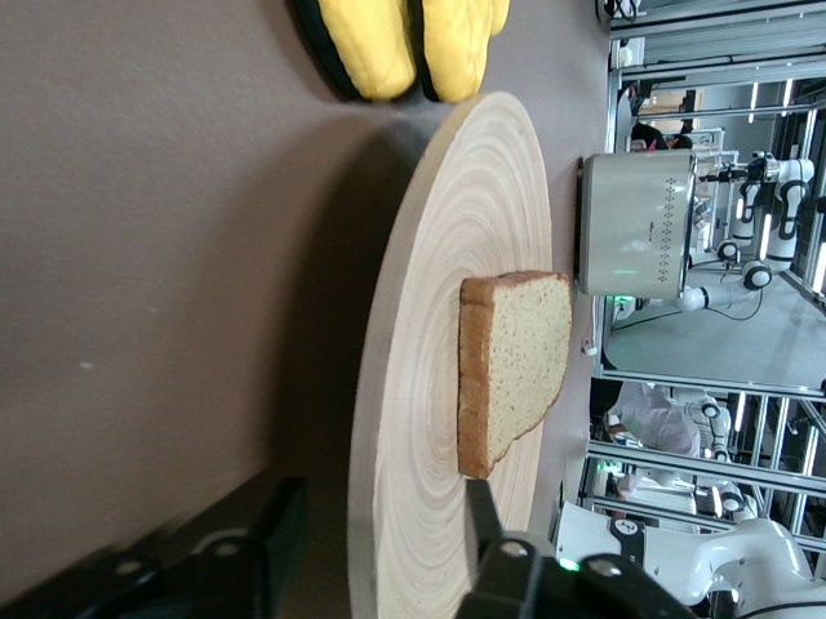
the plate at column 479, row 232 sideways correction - 4.3 cm to the right.
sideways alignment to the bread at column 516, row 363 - 7.0 cm to the right.
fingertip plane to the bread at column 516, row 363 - 13.8 cm.
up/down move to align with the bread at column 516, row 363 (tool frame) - 2.2 cm up.
